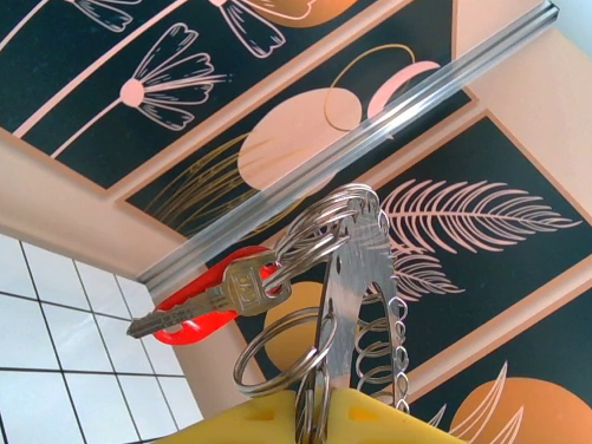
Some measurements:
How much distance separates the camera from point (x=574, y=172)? 79.8 centimetres, roughly.
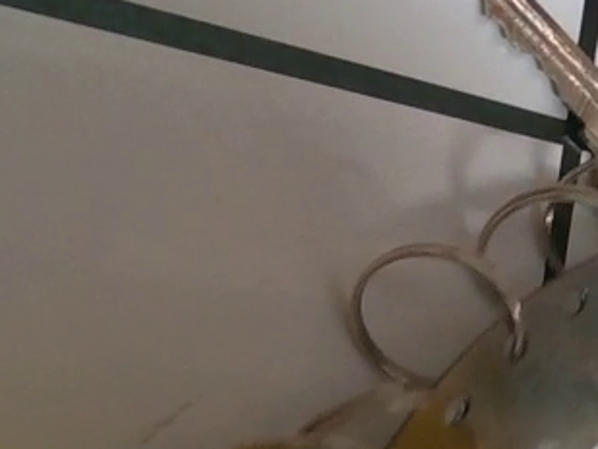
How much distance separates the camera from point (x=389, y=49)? 10.5 centimetres, roughly.
